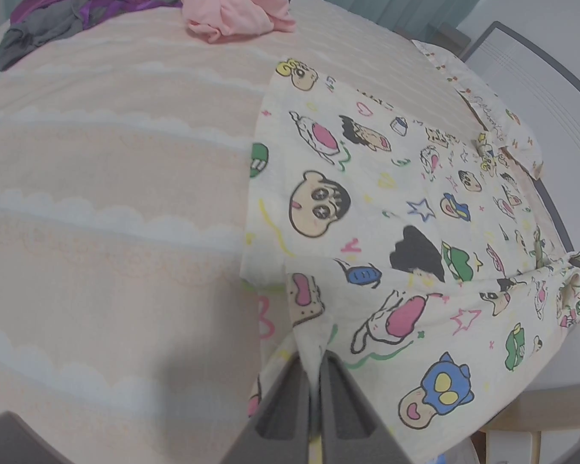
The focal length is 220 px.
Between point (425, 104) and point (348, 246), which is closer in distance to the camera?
point (348, 246)

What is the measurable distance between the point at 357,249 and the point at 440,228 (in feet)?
0.337

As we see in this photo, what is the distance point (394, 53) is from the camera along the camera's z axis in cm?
50.4

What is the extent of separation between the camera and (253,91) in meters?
0.180

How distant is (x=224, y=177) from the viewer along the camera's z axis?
0.432 feet

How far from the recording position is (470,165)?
0.268 meters

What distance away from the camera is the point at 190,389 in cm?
7.8

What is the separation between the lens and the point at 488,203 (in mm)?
235

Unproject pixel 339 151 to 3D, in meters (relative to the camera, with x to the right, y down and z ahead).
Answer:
(0.041, -0.067, 0.176)

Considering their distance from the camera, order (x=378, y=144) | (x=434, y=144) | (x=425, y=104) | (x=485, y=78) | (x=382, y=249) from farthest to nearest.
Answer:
(x=485, y=78) > (x=425, y=104) > (x=434, y=144) > (x=378, y=144) > (x=382, y=249)

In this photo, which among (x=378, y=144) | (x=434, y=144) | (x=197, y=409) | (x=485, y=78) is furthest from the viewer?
(x=485, y=78)

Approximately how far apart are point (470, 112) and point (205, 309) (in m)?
0.836

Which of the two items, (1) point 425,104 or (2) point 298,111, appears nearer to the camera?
(2) point 298,111

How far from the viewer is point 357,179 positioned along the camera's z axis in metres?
0.168

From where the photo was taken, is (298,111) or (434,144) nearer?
(298,111)

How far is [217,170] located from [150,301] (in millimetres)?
83

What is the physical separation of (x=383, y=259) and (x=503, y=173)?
0.480 meters

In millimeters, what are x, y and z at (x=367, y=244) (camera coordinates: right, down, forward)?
(46, 8, 126)

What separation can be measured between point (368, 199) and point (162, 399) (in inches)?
6.68

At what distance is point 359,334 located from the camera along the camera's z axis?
9.7 centimetres

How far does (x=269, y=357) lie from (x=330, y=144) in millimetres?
160

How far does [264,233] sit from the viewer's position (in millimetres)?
116

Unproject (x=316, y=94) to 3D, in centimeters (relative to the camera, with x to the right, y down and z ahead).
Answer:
(2.4, -13.9, 20.2)
